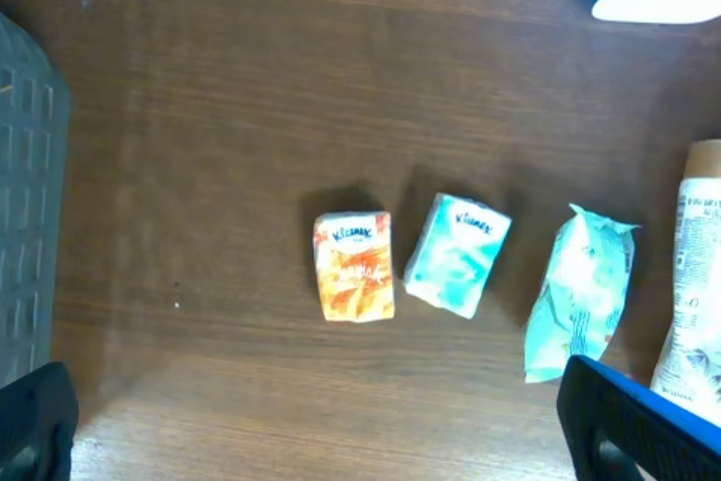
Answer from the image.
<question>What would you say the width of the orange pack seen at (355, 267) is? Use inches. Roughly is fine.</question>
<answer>roughly 2 in</answer>
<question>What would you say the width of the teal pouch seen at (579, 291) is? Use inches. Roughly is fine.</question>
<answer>roughly 2 in</answer>
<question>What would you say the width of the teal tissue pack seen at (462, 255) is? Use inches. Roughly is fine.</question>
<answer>roughly 2 in</answer>
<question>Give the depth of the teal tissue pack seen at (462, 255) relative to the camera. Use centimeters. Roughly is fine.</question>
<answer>roughly 34 cm</answer>
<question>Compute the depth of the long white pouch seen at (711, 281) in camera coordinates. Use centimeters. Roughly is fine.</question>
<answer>roughly 32 cm</answer>
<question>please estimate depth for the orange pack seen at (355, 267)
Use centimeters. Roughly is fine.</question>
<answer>roughly 35 cm</answer>
